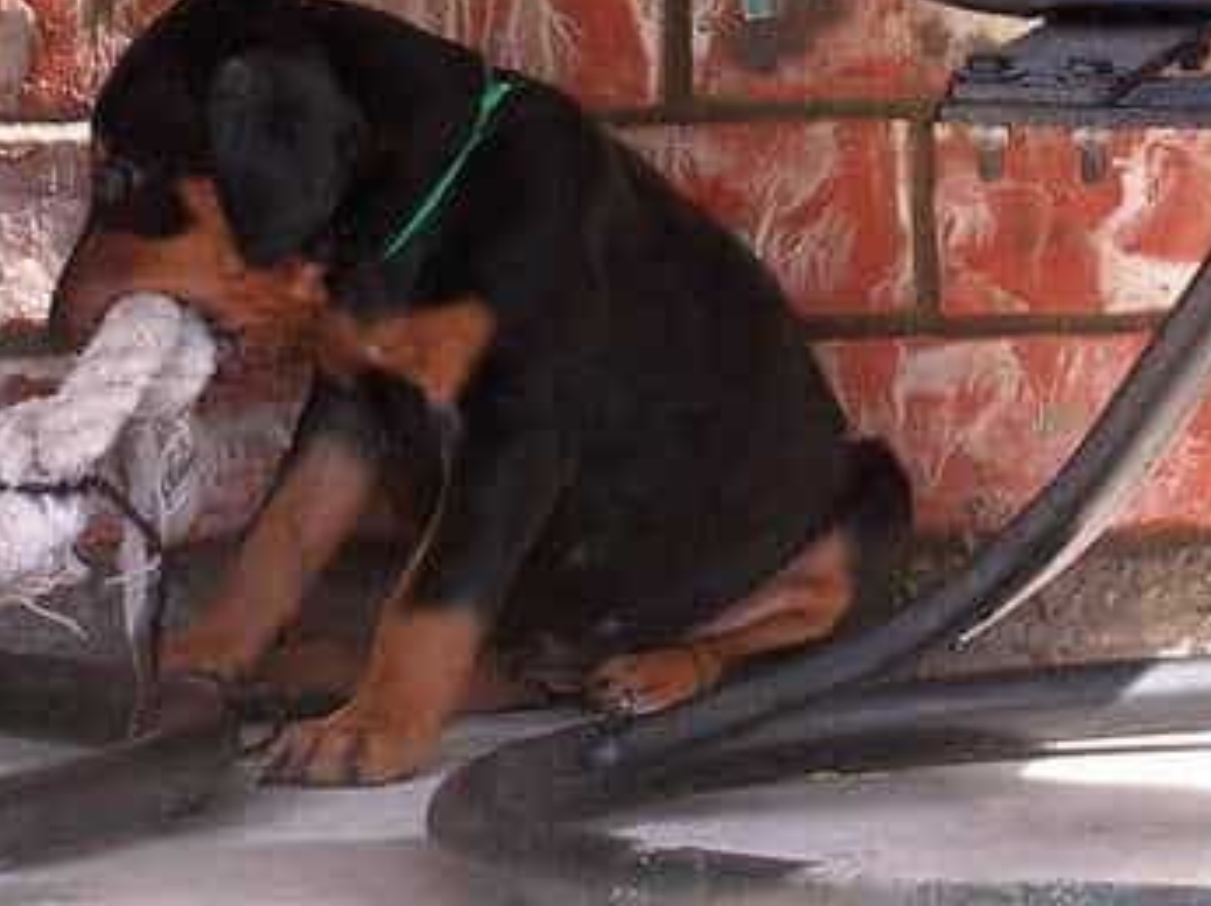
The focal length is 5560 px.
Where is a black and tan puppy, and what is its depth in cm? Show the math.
Position in the image: (474, 372)
Endpoints: (138, 43), (768, 652)
Span in pixels = √((768 − 138)² + (652 − 43)²) = 876 px
Actual span ≈ 26.7 cm
Distance from the camera = focal length × actual span / span in pixels = 5560 × 26.7 / 876 = 169.5 cm
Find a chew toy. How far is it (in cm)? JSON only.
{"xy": [71, 477], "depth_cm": 161.1}
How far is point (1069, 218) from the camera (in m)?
1.738
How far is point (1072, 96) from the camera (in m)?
1.285
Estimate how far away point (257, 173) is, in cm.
163.8
